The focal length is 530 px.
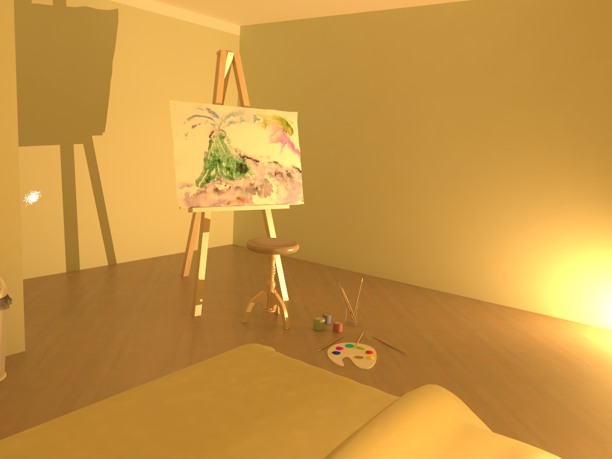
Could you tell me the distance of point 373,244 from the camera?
4.98 m

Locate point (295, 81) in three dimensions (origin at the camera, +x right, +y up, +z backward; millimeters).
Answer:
(-105, 1491, -5342)

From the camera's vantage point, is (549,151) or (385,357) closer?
(385,357)

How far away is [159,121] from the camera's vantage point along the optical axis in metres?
5.07

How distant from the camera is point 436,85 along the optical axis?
4.46 metres

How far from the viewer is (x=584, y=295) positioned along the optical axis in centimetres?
393

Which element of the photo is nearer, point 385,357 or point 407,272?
point 385,357

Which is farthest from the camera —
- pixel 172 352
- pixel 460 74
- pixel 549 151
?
pixel 460 74

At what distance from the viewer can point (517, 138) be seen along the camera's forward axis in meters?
4.11

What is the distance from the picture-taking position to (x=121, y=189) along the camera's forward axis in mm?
4842

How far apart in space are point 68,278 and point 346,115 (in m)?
2.85

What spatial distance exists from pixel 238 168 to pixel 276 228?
6.37ft

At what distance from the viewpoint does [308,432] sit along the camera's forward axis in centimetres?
148

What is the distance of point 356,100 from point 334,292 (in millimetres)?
1822

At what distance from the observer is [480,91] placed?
13.9 feet

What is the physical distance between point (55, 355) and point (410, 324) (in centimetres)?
224

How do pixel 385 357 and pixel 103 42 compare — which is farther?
pixel 103 42

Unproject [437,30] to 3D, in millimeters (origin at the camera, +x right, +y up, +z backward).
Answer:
(1091, 1657, -4406)

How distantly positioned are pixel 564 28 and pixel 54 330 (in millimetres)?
4028

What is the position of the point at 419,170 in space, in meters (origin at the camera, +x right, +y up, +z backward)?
(0.99, 0.52, -4.63)

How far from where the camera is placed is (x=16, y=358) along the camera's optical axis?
2.82m

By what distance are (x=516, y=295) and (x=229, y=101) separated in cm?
350

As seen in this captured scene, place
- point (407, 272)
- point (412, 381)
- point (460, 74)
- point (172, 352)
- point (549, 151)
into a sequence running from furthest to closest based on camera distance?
1. point (407, 272)
2. point (460, 74)
3. point (549, 151)
4. point (172, 352)
5. point (412, 381)
